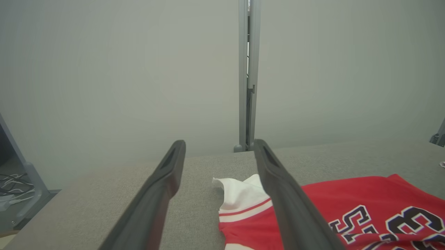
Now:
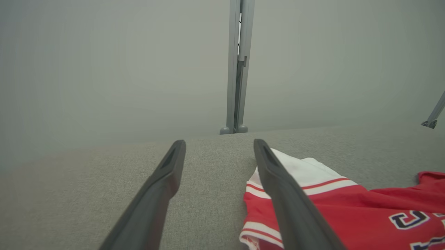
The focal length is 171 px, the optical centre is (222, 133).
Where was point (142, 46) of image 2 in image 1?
[169, 80]
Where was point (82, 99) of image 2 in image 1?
[119, 123]
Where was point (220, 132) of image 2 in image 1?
[234, 150]
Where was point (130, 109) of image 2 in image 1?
[157, 131]
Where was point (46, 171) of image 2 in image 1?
[103, 182]
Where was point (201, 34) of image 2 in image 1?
[216, 69]
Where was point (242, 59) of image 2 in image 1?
[251, 87]
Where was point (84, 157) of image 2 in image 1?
[129, 172]
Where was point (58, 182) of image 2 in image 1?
[114, 190]
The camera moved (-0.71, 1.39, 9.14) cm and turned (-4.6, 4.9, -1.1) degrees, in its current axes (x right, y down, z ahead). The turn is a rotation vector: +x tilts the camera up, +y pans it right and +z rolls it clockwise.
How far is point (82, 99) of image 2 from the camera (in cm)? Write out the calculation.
In image 1: (119, 123)
Lens distortion: too large to triangulate
Estimated depth ≈ 55.6 cm
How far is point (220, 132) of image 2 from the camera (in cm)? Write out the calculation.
In image 1: (234, 150)
Lens distortion: small
Without the rotation = (234, 150) rotated by (4.6, -4.9, 1.1) degrees = (219, 136)
Disparity in y = 136 - 132 = 4 px, too small to triangulate
Estimated depth ≈ 70.3 cm
